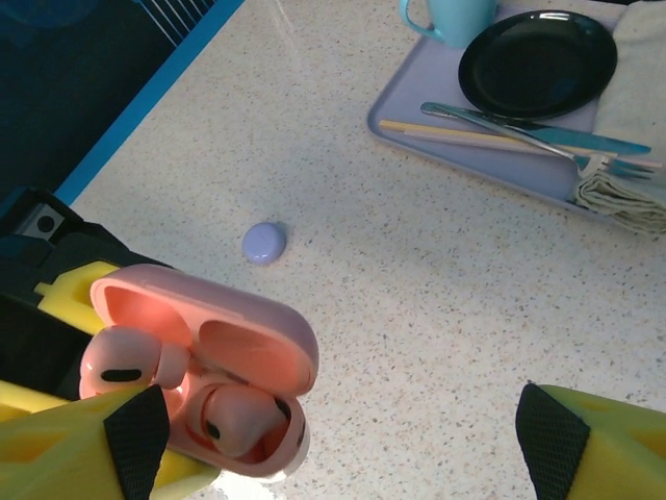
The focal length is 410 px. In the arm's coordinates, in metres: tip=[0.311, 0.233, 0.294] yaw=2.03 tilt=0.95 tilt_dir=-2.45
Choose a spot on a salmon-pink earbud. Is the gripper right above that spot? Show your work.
Salmon-pink earbud: at (232, 416)
Going straight down, the gripper lands at: (444, 437)
Error right in the picture ≈ -0.022 m
Error up in the picture ≈ -0.001 m
Picture right, in the arm's axes = (cos(yaw), sin(yaw)) = (cos(2.03), sin(2.03)) = (-0.443, 0.896)
Picture up, in the arm's axes = (-sin(yaw), cos(yaw)) = (-0.896, -0.443)
Move = error right × picture right + error up × picture up = -0.022 × (-0.443, 0.896) + (-0.001) × (-0.896, -0.443) = (0.011, -0.019) m
New position = tip + move = (0.311, 0.233) + (0.011, -0.019) = (0.322, 0.214) m
Length of the move = √(0.011² + (-0.019)²) = 0.022 m
Lined up (within 0.02 m)? 0.022 ≥ 0.02, so no
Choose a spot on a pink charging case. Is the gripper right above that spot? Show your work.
Pink charging case: at (246, 339)
Going straight down, the gripper lands at: (444, 437)
Error right in the picture ≈ -0.019 m
Error up in the picture ≈ 0.015 m
Picture right, in the arm's axes = (cos(yaw), sin(yaw)) = (cos(2.03), sin(2.03)) = (-0.443, 0.896)
Picture up, in the arm's axes = (-sin(yaw), cos(yaw)) = (-0.896, -0.443)
Move = error right × picture right + error up × picture up = -0.019 × (-0.443, 0.896) + 0.015 × (-0.896, -0.443) = (-0.005, -0.024) m
New position = tip + move = (0.311, 0.233) + (-0.005, -0.024) = (0.306, 0.209) m
Length of the move = √((-0.005)² + (-0.024)²) = 0.025 m
Lined up (within 0.02 m)? 0.025 ≥ 0.02, so no
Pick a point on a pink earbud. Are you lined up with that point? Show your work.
Pink earbud: at (123, 356)
Going straight down, the gripper lands at: (444, 437)
Error right in the picture ≈ -0.046 m
Error up in the picture ≈ 0.011 m
Picture right, in the arm's axes = (cos(yaw), sin(yaw)) = (cos(2.03), sin(2.03)) = (-0.443, 0.896)
Picture up, in the arm's axes = (-sin(yaw), cos(yaw)) = (-0.896, -0.443)
Move = error right × picture right + error up × picture up = -0.046 × (-0.443, 0.896) + 0.011 × (-0.896, -0.443) = (0.011, -0.046) m
New position = tip + move = (0.311, 0.233) + (0.011, -0.046) = (0.322, 0.187) m
Length of the move = √(0.011² + (-0.046)²) = 0.047 m
Lined up (within 0.02 m)? 0.047 ≥ 0.02, so no
